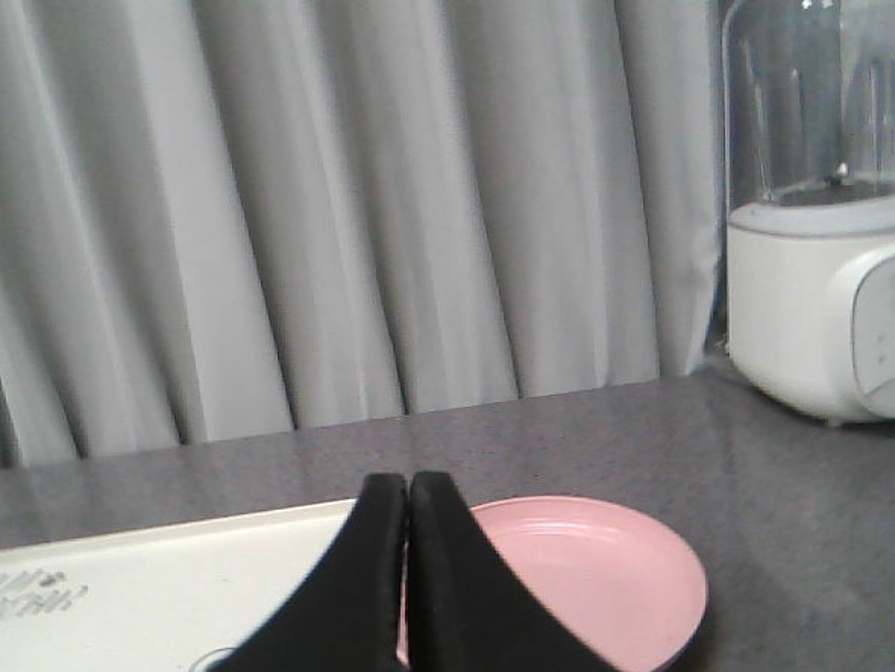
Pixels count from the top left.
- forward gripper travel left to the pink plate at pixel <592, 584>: 293mm
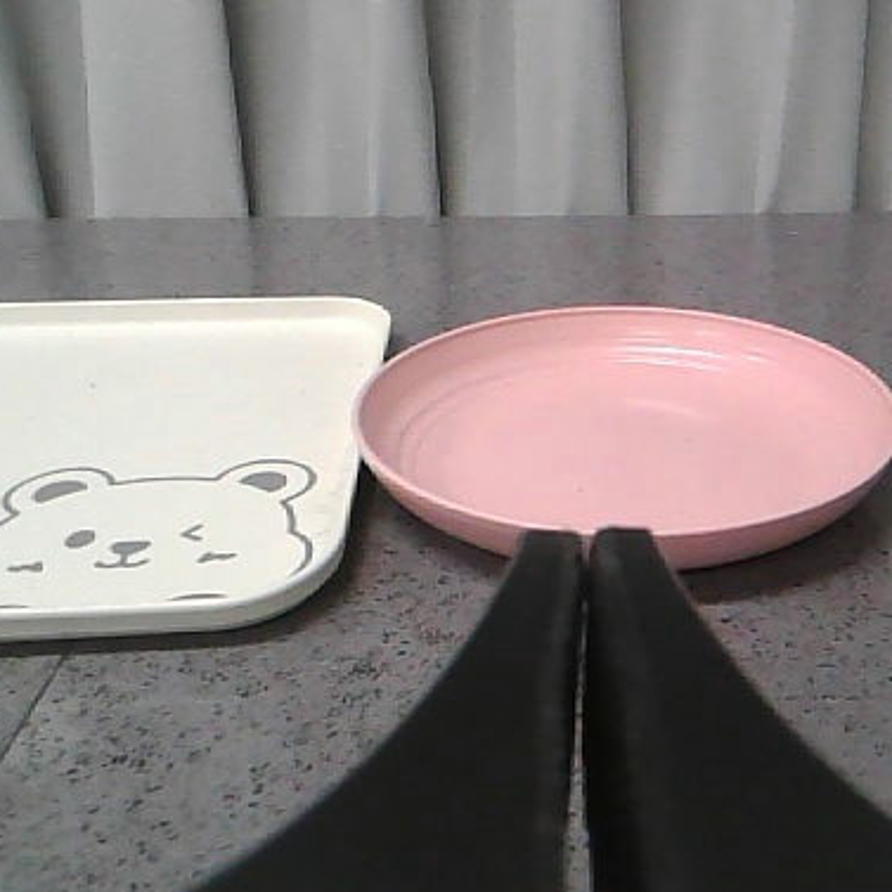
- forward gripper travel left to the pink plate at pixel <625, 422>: 317mm
